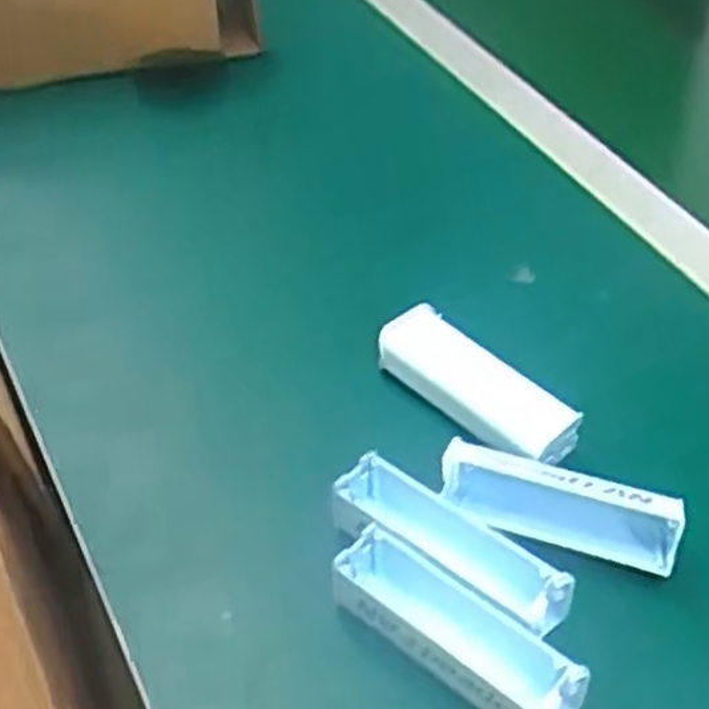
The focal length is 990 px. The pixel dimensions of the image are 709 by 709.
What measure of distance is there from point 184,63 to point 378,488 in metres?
0.37

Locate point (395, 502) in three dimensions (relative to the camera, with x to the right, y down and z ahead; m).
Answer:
(0.018, 0.063, 0.419)

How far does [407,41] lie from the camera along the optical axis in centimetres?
72.9

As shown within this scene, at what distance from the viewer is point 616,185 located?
1.988 feet

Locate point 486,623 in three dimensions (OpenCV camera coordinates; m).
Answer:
(0.050, 0.103, 0.374)

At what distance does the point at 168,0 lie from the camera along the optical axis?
0.69 metres

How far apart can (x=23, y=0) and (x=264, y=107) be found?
0.17 m

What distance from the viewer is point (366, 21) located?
75.2cm

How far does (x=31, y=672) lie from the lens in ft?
1.24

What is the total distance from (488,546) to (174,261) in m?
0.37

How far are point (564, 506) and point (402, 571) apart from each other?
76 millimetres

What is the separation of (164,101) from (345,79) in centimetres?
13.9

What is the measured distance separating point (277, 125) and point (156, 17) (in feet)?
0.36

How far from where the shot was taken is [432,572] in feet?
1.26

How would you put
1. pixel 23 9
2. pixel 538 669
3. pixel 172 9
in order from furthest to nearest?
pixel 172 9 → pixel 23 9 → pixel 538 669

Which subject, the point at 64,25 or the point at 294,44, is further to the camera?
the point at 294,44

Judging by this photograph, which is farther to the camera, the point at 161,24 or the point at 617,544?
the point at 161,24

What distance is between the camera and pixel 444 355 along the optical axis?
485mm

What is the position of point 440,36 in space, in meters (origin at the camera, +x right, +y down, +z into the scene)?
(0.064, -0.235, 0.725)

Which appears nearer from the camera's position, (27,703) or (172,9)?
(27,703)

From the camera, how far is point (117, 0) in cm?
66.0

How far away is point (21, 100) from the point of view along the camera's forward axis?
2.224ft

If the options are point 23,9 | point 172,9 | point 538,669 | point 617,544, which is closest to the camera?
point 538,669
